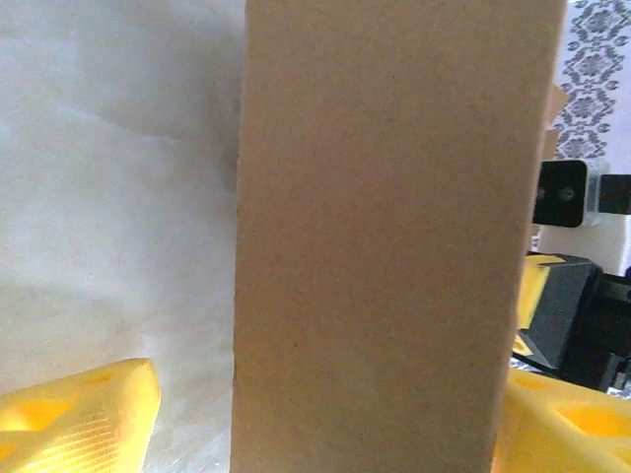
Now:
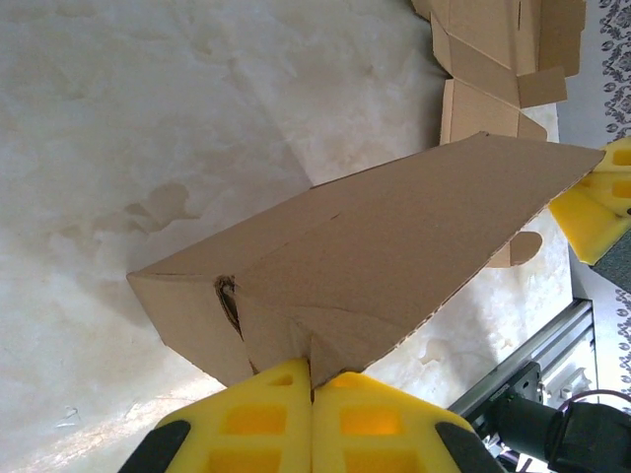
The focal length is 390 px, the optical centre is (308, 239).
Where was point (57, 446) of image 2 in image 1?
out of view
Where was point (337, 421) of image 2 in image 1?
on the gripper
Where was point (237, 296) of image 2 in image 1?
moved
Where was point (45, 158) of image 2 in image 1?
out of view
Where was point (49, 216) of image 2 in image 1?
out of view
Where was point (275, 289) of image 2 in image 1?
moved
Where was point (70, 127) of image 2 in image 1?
out of view
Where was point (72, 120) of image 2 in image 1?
out of view
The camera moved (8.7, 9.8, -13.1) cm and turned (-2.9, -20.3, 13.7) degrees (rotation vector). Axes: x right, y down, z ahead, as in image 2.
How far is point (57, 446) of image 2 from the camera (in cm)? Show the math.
Match in image 1: out of view, so can't triangulate
Estimated depth ≈ 21.3 cm
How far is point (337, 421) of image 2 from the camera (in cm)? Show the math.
Match in image 1: it moves with the camera, so can't triangulate
Estimated depth ≈ 6.5 cm
